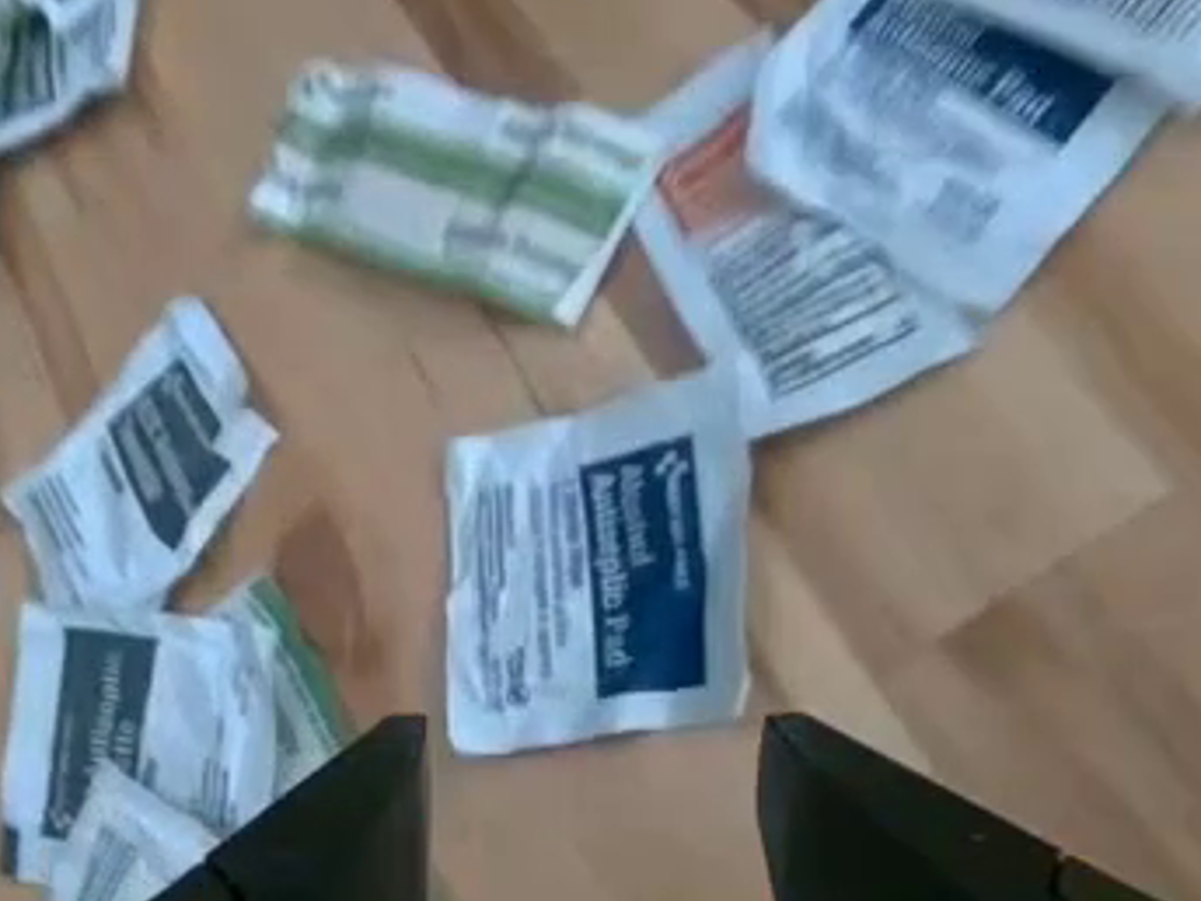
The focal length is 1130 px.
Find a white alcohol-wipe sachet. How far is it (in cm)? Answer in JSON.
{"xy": [595, 494], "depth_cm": 16.8}
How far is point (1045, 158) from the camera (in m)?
0.15
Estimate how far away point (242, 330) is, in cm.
20.7
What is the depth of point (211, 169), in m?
0.22
